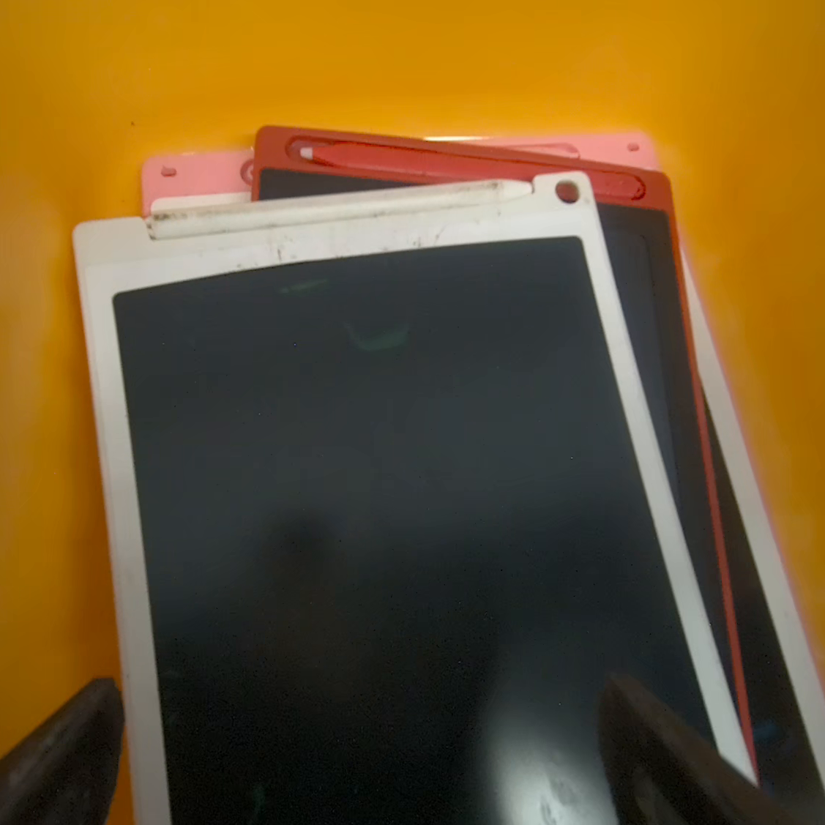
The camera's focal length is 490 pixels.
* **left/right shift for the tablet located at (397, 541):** right by 0.3 inches
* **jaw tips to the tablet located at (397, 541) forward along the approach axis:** 1.5 inches
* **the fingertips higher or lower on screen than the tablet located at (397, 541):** lower
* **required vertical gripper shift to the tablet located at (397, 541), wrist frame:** up by 0.3 inches
